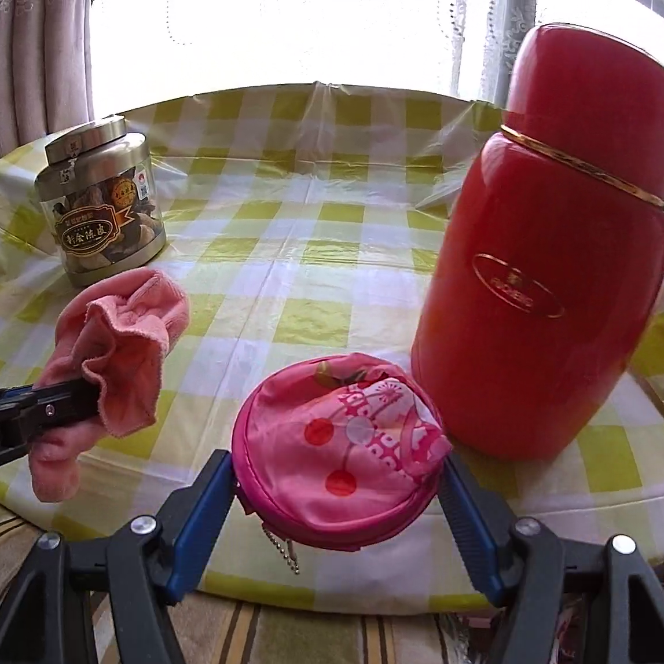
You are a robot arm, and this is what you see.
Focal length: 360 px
Tell me if the pink coin purse would slide into a 100 millimeters opening without touching the sides. True or false?
true
How far from the camera would you say the pink coin purse is? Measure in millimeters. No need to be exact. Leave out the unit.
106
So how far away from us is the cloth at pixel (114, 336) in this picture? Measure in millimeters. No need to be exact. Leave out the unit.
133
